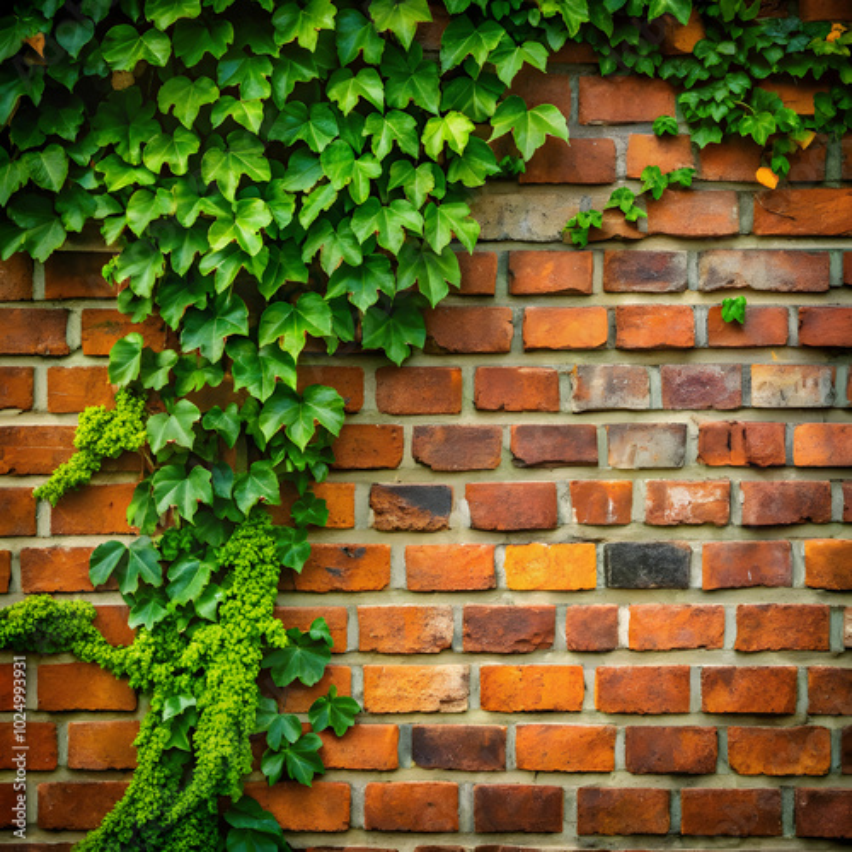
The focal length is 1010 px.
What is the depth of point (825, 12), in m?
1.650
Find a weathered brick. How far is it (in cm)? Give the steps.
Pixel: (764, 270)
Edge pixels: (699, 268), (828, 271)
Span in pixels = √((828 - 699)² + (271 - 268)²) = 129 px
Actual span ≈ 21.5 cm
Depth = focal length × actual span / span in pixels = 1010 × 21.5 / 129 = 168.3 cm
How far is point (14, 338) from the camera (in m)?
1.677
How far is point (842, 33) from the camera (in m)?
1.625
